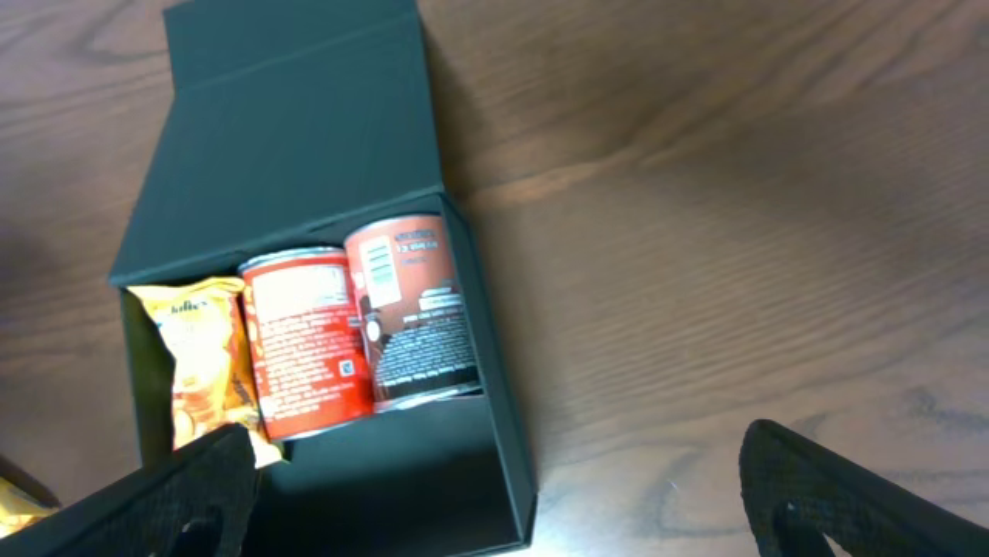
Q1. How wide is the red cylindrical tin can at (300,310), so I know how far to open the claw?
A1. Maybe 0.058 m.

Q2. Can I get the width of the brown can at (407,288)?
A2. The brown can at (407,288): about 0.056 m.

Q3. What size is the brown can at (407,288) along its longest edge?
A3. Somewhere around 0.099 m.

